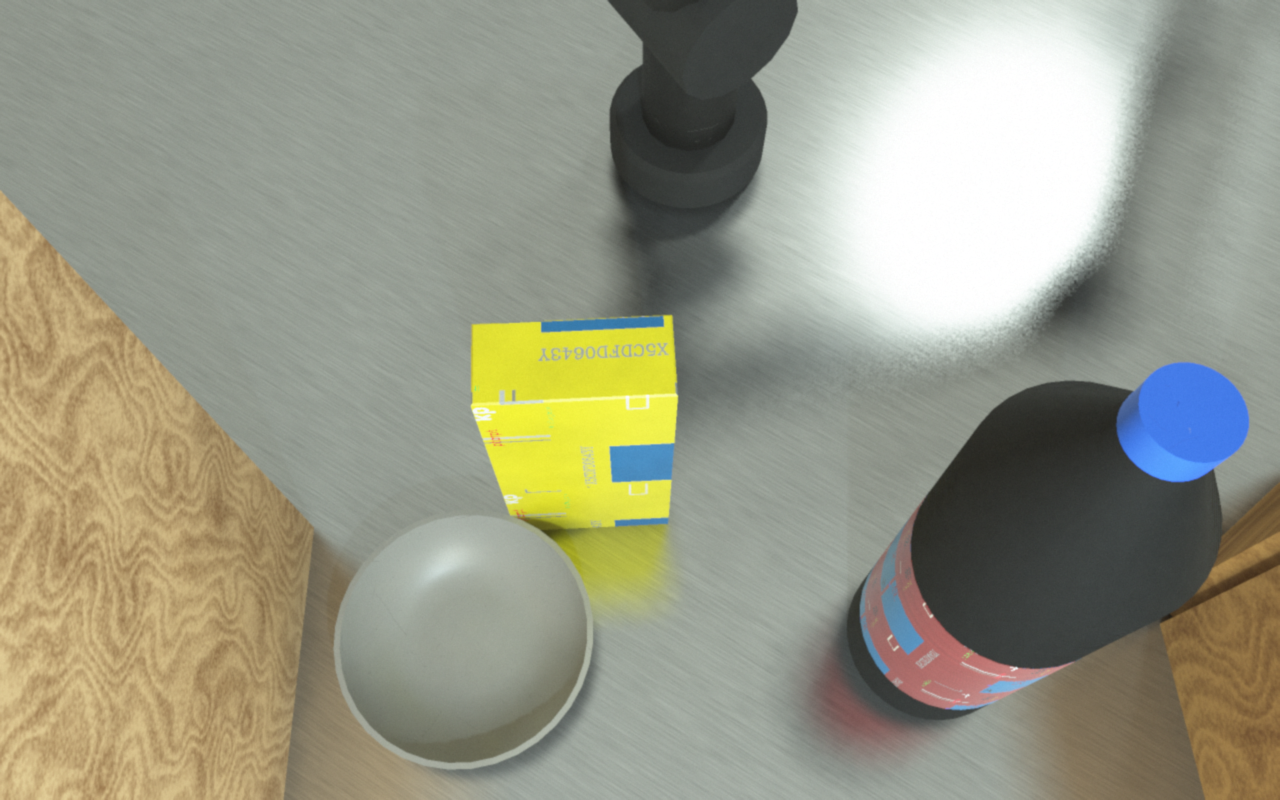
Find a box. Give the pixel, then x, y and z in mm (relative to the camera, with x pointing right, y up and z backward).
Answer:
[578, 418], at (-26, -8, -476)

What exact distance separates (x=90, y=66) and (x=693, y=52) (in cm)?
42.8

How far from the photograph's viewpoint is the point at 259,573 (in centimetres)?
53.5

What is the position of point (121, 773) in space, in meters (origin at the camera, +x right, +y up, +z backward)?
(-0.178, -0.128, -0.392)

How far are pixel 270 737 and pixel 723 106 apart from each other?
41.2cm

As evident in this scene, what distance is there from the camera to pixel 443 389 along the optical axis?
65.6cm

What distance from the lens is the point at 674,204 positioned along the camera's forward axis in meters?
0.70

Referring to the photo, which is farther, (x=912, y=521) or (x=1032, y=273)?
(x=1032, y=273)

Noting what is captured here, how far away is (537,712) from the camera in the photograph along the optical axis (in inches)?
22.51

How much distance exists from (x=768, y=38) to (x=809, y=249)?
0.464 ft

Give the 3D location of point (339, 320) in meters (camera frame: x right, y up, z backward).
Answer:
(-0.177, 0.047, -0.674)

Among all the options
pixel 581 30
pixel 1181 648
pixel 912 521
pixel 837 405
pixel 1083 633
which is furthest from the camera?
pixel 581 30

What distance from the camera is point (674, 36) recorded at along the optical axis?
22.30 inches

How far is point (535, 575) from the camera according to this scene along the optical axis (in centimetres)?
60.2

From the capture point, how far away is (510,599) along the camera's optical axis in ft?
1.99

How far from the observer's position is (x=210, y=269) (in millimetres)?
687

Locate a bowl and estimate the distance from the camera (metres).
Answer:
(463, 639), 0.597 metres

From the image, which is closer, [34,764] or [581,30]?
[34,764]

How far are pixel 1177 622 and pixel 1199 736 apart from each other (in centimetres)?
5.6
